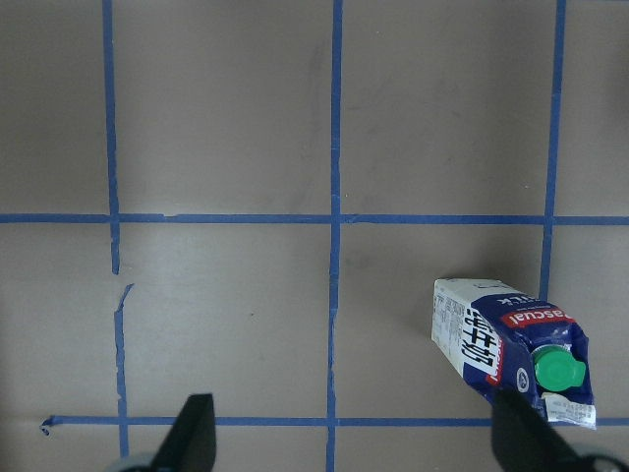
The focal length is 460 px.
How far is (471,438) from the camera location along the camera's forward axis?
536mm

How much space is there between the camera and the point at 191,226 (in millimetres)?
504

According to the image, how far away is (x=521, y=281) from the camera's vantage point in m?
0.514

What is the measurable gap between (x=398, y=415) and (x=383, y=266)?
17.7 centimetres

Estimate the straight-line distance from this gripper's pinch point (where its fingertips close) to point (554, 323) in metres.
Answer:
0.247

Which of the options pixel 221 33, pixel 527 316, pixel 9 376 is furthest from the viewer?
pixel 9 376

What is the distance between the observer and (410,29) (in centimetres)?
47.8

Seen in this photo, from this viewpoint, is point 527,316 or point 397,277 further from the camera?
point 397,277

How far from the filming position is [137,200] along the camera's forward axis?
50.0cm

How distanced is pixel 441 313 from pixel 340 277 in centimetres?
11.5

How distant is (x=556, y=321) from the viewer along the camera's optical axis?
343 mm

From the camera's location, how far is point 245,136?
49.2 cm

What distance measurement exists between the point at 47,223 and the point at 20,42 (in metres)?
0.193

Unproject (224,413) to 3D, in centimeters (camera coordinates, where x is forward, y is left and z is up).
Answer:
(53.1, 10.7, -20.6)

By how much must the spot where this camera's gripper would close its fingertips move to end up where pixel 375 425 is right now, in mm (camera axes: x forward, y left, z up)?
(373, -58, -163)

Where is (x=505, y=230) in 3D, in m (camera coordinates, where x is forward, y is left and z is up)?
(0.506, -0.209, 0.006)

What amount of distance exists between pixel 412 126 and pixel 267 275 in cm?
22.7

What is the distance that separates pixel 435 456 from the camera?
53.9 cm

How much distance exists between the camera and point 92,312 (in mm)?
516

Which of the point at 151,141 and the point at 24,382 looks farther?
the point at 24,382

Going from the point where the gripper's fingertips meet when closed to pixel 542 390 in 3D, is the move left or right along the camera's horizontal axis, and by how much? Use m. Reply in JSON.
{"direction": "right", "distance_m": 0.154}

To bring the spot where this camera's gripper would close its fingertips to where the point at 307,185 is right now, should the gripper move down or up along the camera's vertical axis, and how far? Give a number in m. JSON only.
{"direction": "up", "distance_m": 0.113}

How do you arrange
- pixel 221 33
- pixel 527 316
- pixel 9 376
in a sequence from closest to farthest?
pixel 527 316
pixel 221 33
pixel 9 376

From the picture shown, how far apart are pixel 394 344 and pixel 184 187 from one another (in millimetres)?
294

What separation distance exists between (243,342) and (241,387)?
2.14 inches

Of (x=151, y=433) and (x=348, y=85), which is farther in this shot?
(x=151, y=433)

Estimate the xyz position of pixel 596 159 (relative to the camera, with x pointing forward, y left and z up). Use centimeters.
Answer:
(49.7, -30.5, 8.3)
